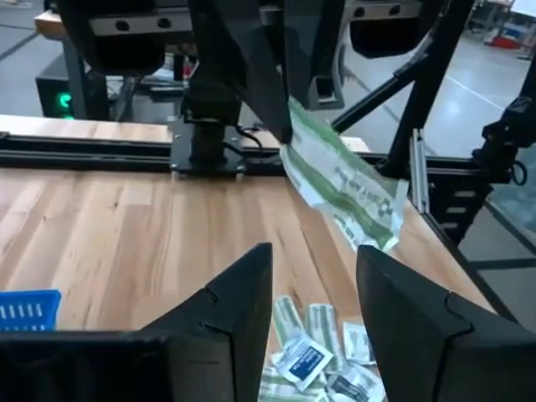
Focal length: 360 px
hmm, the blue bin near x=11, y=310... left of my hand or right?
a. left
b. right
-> a
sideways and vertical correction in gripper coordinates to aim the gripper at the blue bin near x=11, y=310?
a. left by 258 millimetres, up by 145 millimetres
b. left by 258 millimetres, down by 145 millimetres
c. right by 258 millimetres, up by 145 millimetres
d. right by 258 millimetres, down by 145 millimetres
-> b
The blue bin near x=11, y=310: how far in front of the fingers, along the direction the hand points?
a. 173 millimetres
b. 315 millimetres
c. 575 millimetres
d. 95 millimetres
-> a
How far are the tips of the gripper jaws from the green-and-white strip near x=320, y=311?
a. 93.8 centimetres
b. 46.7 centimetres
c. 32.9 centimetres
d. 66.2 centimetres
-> c
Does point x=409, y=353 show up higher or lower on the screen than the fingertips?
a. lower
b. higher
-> a
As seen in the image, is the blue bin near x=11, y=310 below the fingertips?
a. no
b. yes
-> b
